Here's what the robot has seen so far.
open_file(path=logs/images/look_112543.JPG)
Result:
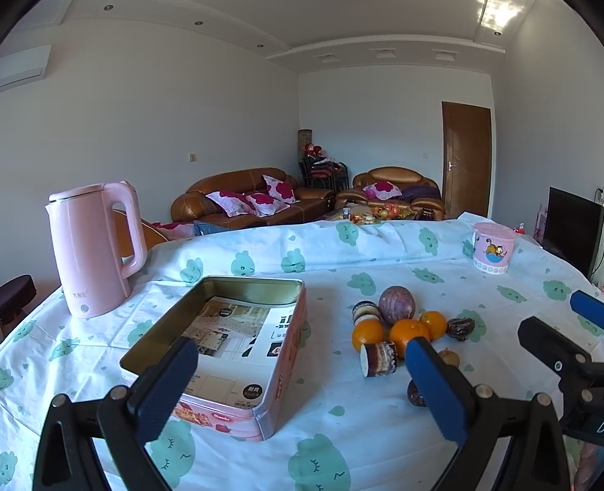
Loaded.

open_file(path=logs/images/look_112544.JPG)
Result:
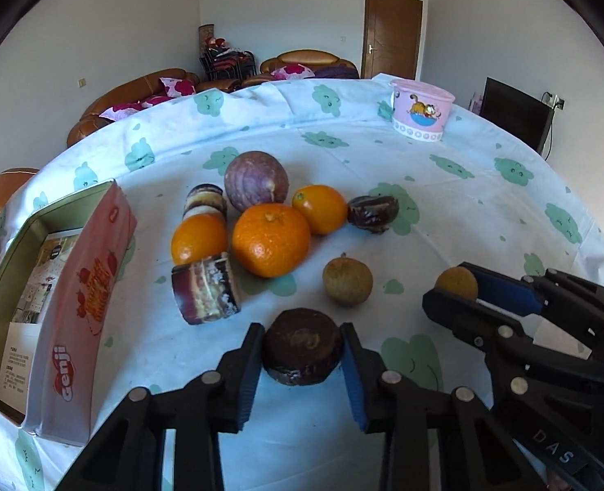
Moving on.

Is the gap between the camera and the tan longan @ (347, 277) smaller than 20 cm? Yes.
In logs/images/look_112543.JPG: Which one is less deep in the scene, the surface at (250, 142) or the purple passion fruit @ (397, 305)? The purple passion fruit @ (397, 305).
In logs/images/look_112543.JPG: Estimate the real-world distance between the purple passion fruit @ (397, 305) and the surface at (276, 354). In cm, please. 14.8 cm.
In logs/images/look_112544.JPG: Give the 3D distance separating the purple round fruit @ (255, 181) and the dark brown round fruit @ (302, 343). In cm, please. 10.8 cm.
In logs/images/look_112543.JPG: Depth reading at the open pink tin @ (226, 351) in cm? 25.3 cm.
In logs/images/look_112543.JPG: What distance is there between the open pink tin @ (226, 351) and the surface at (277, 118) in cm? 415.3 cm.
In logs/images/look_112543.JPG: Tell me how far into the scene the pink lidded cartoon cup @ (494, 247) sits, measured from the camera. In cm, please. 37.7 cm.
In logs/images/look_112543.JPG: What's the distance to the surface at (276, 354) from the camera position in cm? 24.9 cm.
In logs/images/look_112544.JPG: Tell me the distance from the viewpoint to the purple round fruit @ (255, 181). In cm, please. 15.9 cm.
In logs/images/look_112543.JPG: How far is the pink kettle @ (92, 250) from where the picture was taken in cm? 30.0 cm.
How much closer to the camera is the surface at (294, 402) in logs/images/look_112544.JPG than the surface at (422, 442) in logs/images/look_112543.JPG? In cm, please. 3.6 cm.
